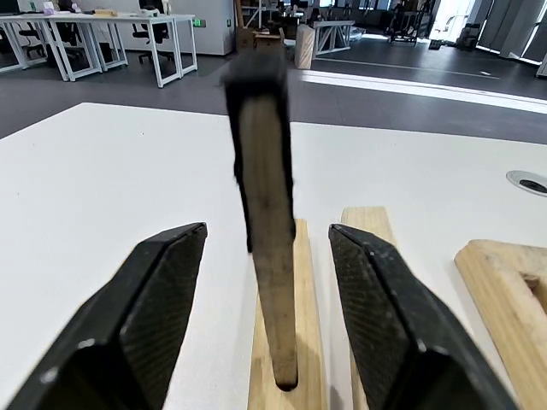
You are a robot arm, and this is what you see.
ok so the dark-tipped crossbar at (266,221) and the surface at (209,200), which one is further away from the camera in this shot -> surface at (209,200)
